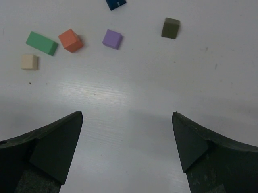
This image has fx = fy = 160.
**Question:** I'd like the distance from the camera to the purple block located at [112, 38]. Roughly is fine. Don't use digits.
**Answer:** thirty-one centimetres

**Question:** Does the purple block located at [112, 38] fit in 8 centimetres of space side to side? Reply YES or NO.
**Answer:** YES

